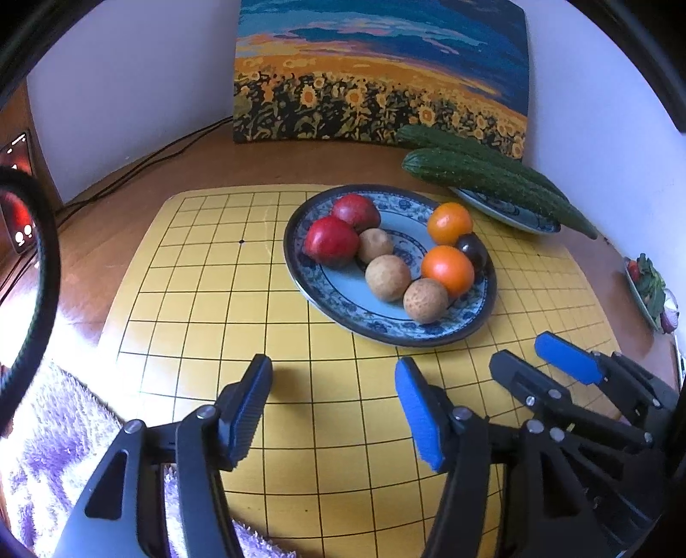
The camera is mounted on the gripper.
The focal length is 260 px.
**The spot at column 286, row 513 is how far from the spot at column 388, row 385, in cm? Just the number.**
8.1

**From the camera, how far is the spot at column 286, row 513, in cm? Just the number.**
8.3

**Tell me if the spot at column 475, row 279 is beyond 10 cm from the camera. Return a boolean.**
true

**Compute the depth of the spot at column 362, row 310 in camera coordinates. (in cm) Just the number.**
14.4

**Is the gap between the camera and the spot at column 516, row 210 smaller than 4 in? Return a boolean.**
false

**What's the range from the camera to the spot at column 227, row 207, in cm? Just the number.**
20.2

